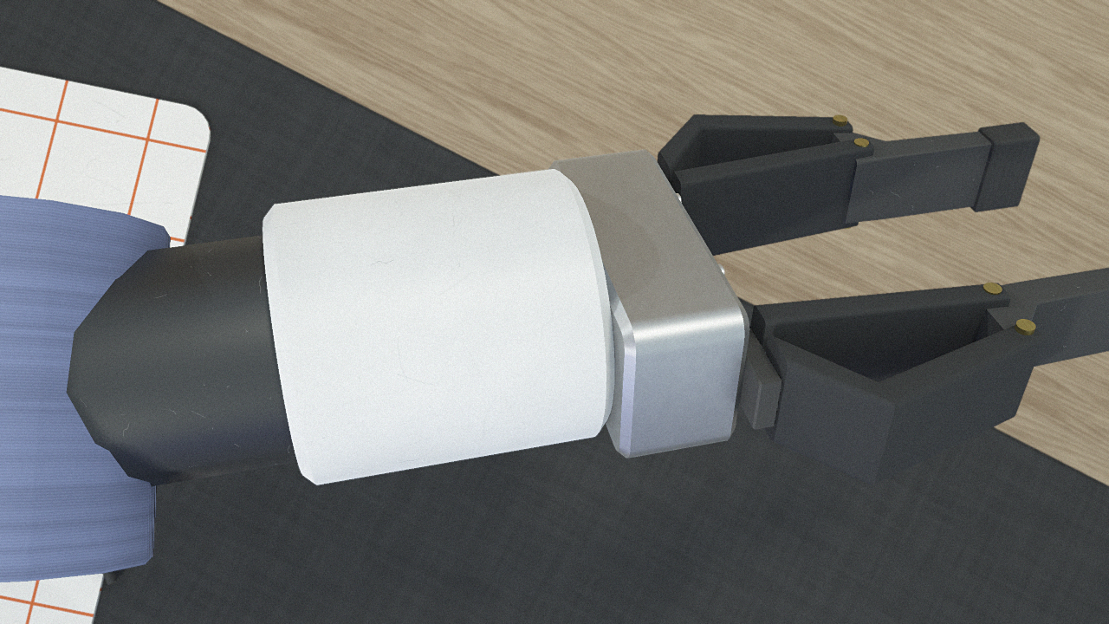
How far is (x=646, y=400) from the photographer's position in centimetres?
26.2

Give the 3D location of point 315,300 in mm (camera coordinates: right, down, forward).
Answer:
(-54, -3, 247)

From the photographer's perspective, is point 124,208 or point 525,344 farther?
point 124,208

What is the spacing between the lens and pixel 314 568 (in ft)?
1.614

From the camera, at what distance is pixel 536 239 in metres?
0.259

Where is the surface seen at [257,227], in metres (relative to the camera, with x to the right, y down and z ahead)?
(-0.139, -0.040, 0.507)

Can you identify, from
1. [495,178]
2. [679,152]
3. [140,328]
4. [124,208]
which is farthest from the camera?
[124,208]

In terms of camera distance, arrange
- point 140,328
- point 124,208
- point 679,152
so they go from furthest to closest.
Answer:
point 124,208 > point 679,152 > point 140,328

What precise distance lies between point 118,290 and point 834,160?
0.671 ft

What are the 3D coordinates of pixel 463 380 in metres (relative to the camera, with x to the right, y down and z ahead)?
(-0.021, 0.016, 0.254)

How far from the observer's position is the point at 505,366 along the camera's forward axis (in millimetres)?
255

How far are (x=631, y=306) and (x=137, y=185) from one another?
0.332m

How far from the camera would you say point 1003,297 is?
272 millimetres

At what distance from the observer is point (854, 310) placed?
0.268 meters

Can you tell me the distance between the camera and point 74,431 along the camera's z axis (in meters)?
0.243

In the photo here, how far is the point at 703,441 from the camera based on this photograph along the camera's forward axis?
277 millimetres

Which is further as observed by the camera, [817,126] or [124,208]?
[124,208]

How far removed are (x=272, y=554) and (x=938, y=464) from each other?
0.310m

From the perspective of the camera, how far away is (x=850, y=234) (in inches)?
52.88

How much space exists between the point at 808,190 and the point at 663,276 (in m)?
0.087

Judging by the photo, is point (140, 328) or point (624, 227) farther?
point (624, 227)

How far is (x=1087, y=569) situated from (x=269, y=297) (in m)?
0.421

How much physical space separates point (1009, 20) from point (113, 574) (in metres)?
1.282
